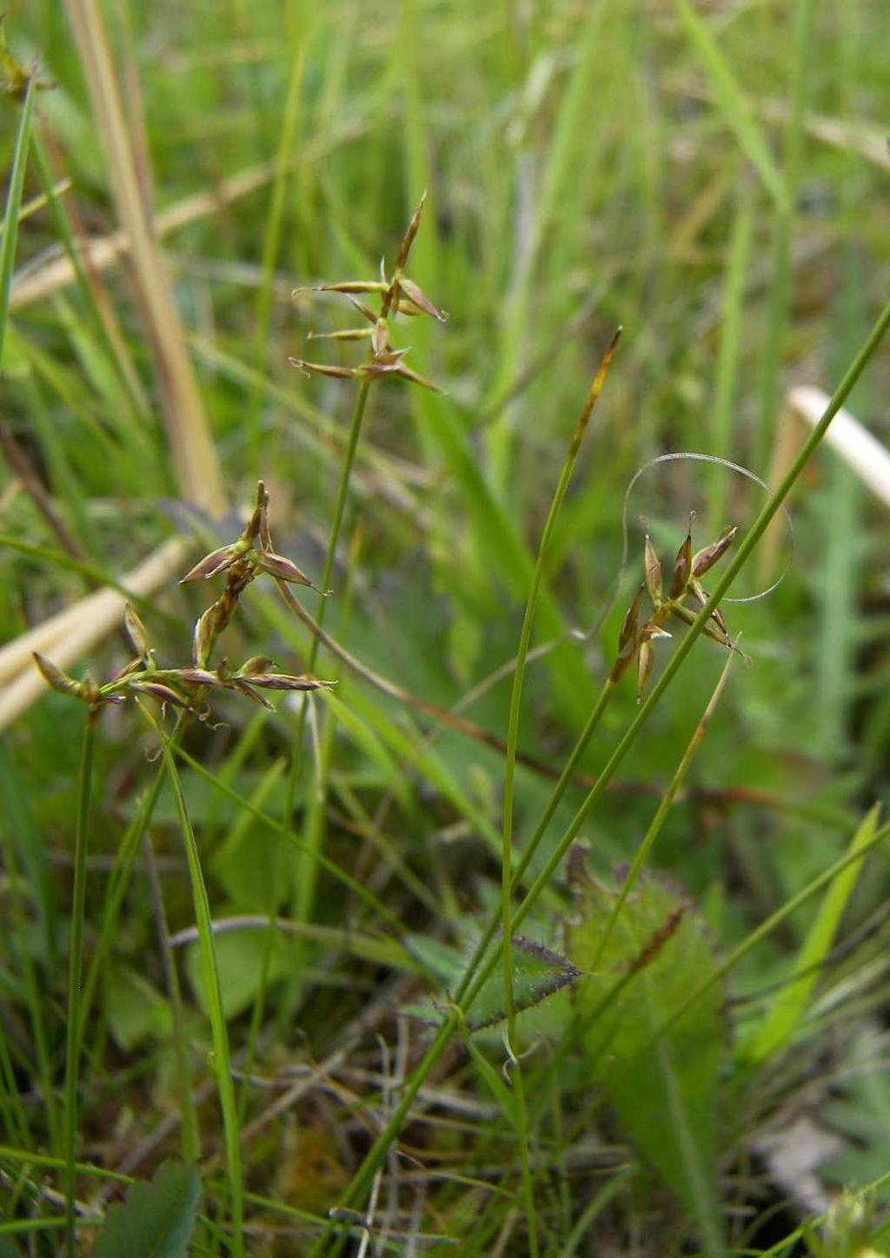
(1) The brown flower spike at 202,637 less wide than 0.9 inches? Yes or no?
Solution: yes
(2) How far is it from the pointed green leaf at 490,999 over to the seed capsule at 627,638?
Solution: roughly 1.3 inches
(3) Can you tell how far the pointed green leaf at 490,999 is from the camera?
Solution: roughly 5.0 inches
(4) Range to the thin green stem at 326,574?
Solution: roughly 4.8 inches
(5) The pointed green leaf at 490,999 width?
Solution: roughly 0.2 inches
